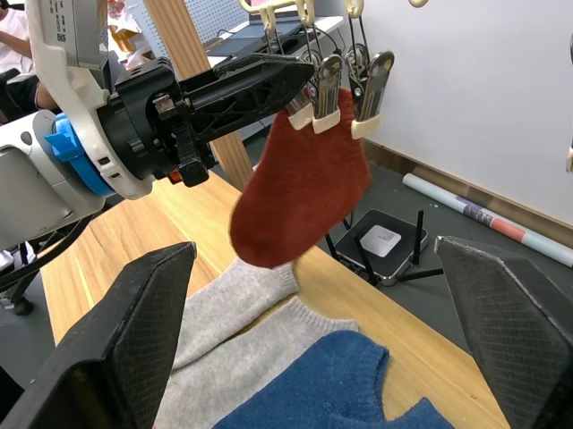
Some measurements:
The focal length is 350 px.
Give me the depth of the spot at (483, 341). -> Roughly 8.0 centimetres from the viewpoint.
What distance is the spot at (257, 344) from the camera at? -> The spot at (257, 344) sits about 32.8 centimetres away.
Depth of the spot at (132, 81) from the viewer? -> The depth is 17.6 centimetres.
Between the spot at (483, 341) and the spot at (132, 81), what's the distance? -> 18.5 centimetres
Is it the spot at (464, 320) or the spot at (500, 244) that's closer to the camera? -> The closer one is the spot at (464, 320).
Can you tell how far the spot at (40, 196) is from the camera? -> The depth is 17.8 centimetres.
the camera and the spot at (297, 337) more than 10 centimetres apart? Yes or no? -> yes
